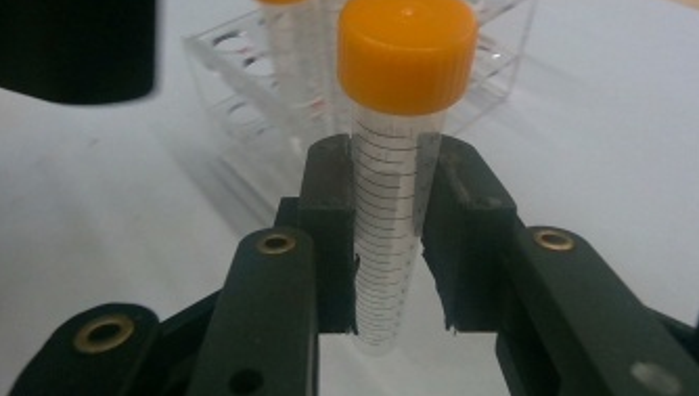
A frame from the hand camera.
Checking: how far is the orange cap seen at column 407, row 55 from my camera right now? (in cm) 5.5 cm
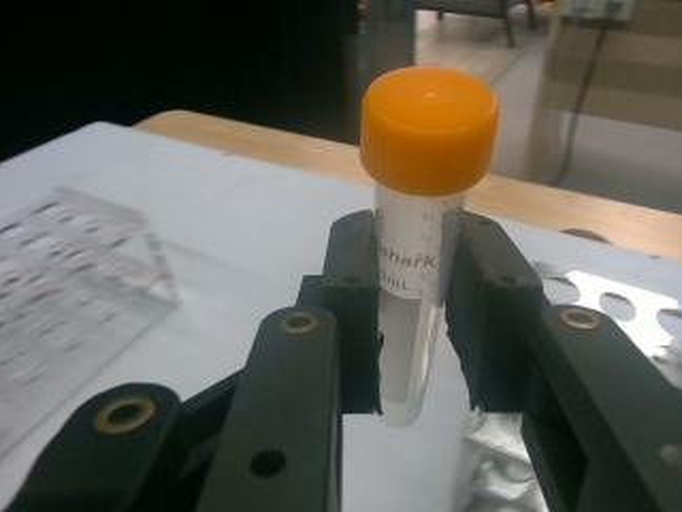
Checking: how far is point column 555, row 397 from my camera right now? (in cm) 6.7 cm
